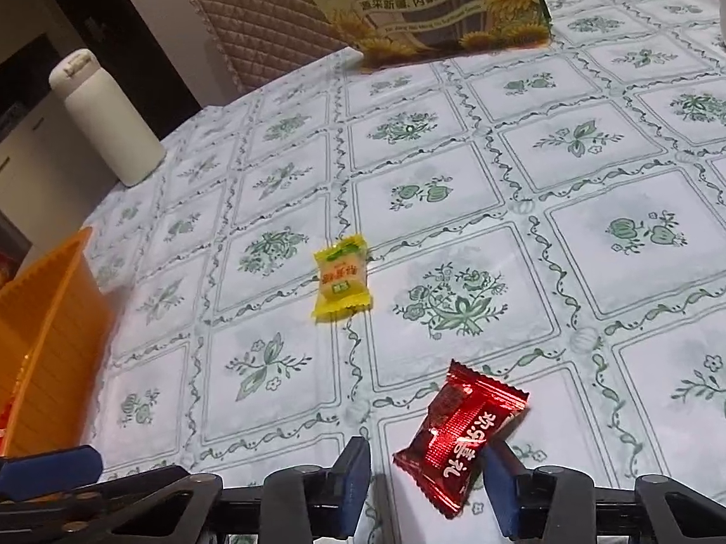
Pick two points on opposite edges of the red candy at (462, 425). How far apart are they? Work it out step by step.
Real size ≈ 4.9 cm
Endpoints: (422, 490), (492, 378)
Size in pixels = √((492 - 422)² + (490 - 378)²) = 132 px
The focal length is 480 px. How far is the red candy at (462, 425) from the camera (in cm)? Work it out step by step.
Distance from the camera = focal length × real size / size in pixels = 480 × 4.9 / 132 = 17.8 cm
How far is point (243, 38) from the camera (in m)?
0.879
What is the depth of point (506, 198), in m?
0.246
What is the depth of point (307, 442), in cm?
20.2
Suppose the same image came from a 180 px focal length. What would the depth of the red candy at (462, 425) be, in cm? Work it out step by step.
Distance from the camera = focal length × real size / size in pixels = 180 × 4.9 / 132 = 6.7 cm
